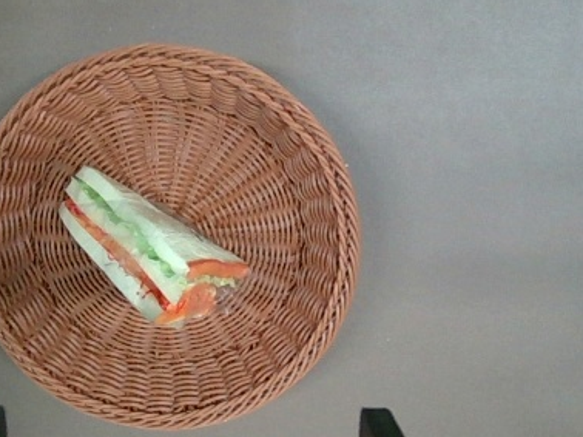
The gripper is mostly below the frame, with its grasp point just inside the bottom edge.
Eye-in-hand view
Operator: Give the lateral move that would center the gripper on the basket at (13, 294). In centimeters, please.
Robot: Left by 15.8 cm.
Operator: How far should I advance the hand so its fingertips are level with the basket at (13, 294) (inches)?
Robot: 11.9 in.
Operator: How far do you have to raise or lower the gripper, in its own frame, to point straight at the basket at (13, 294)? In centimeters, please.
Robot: Down by 5.3 cm.
